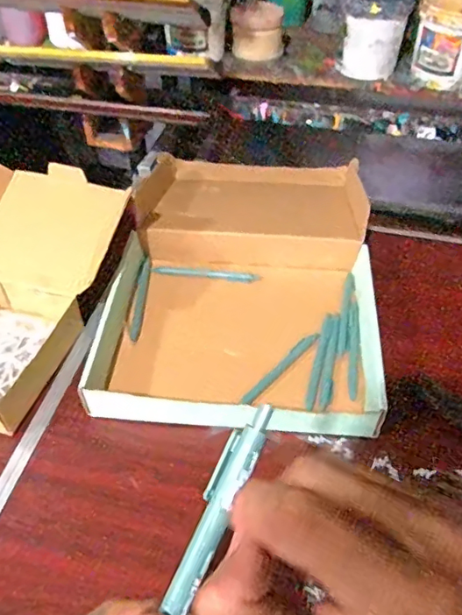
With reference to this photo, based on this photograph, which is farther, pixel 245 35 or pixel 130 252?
pixel 245 35

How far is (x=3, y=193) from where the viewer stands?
0.668 metres

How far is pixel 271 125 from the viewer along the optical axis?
34.91 inches

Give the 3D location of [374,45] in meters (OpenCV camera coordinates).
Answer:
(0.230, -0.419, 0.839)

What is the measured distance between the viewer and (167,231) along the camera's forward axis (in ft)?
2.263

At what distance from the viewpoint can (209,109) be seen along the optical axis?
0.870 m

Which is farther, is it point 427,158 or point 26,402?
point 427,158

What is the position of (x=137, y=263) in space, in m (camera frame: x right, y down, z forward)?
(-0.119, -0.056, 0.677)

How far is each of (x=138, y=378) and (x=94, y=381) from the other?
0.155 ft

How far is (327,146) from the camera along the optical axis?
884 millimetres

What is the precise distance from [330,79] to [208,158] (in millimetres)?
247

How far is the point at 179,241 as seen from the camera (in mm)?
694

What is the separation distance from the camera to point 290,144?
0.894m

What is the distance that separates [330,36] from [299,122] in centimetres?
20.0

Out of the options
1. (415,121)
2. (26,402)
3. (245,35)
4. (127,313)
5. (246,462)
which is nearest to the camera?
(246,462)

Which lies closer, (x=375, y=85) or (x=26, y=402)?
(x=26, y=402)

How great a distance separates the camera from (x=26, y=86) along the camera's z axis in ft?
3.020

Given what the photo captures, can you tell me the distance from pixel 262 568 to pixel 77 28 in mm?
796

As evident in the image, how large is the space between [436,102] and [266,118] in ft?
0.923

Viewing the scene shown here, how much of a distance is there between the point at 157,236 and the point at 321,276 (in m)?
0.221

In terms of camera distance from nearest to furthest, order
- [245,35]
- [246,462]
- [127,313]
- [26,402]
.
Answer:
[246,462], [26,402], [127,313], [245,35]

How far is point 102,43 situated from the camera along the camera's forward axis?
780 mm

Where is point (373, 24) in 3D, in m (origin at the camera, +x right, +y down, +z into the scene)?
(0.224, -0.443, 0.821)
